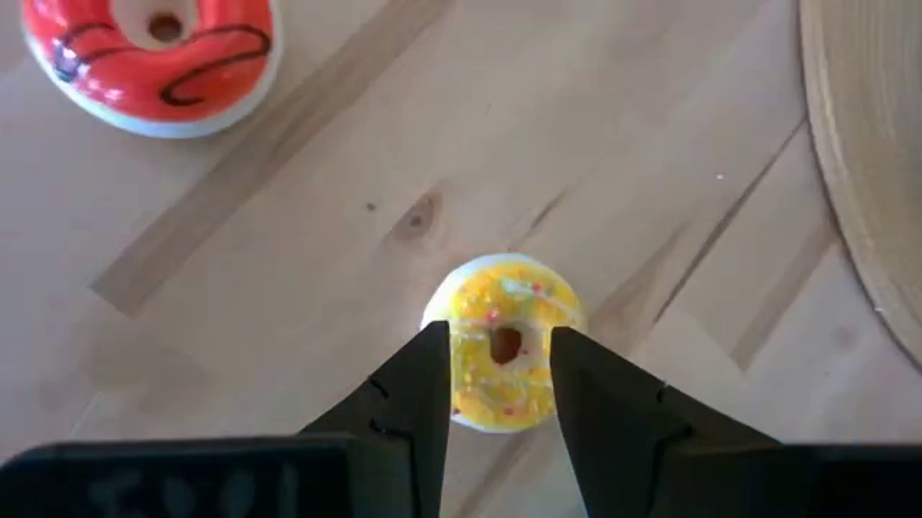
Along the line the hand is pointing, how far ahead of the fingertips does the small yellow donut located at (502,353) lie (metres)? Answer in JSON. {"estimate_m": 0.025}
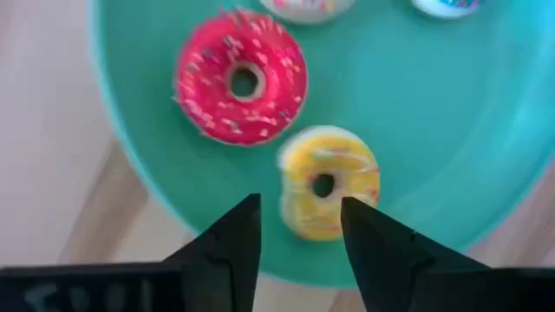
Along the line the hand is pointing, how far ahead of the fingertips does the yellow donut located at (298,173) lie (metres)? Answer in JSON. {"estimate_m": 0.017}
